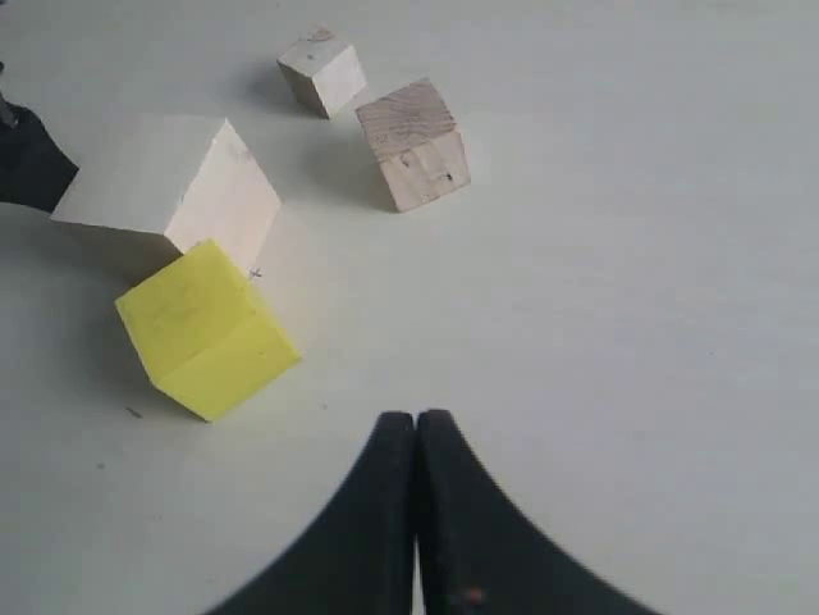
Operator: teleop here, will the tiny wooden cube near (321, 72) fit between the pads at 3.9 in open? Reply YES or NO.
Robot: YES.
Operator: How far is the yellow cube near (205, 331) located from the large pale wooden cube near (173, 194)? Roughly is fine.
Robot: Best guess: 3 in.
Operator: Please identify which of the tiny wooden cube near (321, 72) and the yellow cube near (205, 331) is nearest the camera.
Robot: The yellow cube is closest.
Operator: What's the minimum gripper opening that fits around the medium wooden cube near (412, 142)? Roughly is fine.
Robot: roughly 2 in
